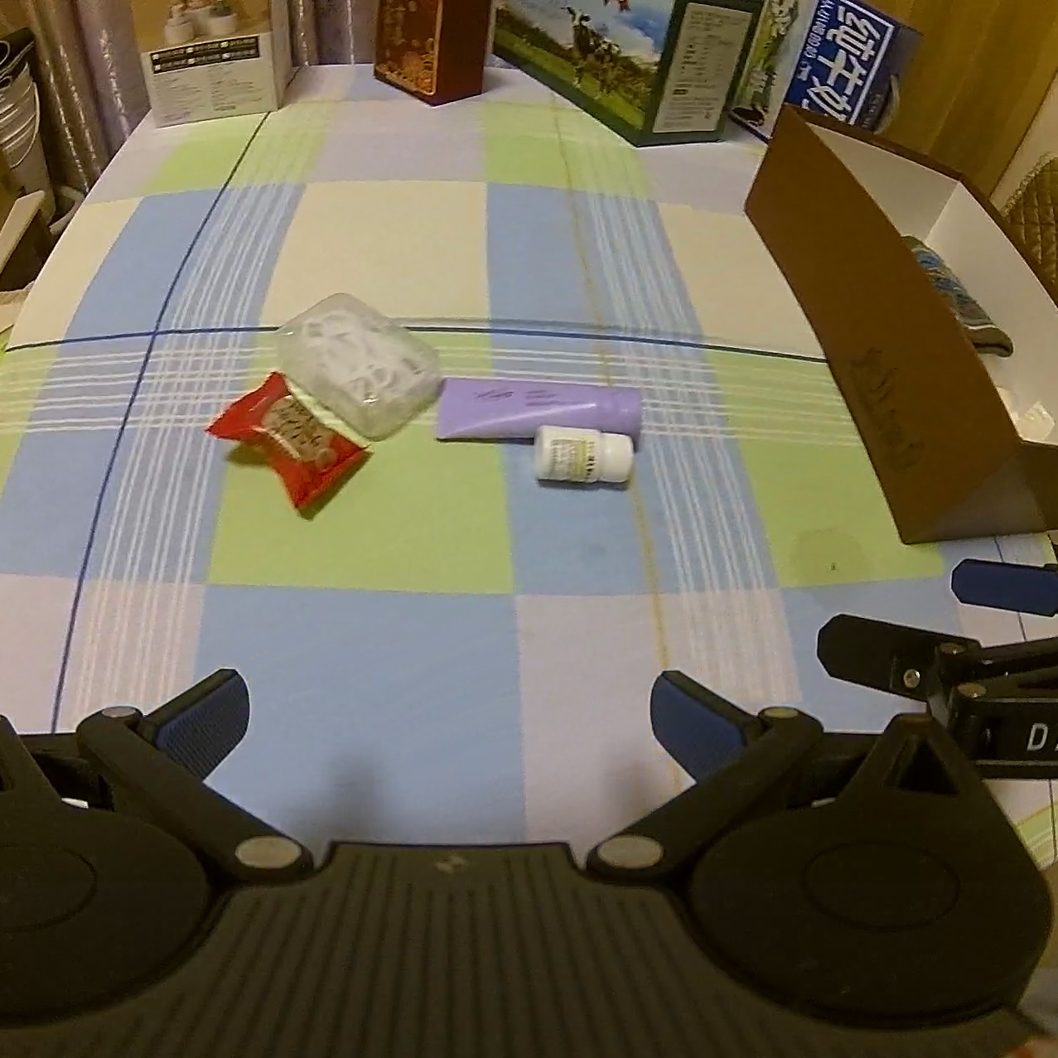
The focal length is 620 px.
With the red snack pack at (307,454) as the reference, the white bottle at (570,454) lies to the right in the picture.
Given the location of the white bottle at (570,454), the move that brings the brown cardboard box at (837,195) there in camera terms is 21 cm to the left, 20 cm down and 3 cm back.
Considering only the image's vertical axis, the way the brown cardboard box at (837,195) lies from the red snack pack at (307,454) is up.
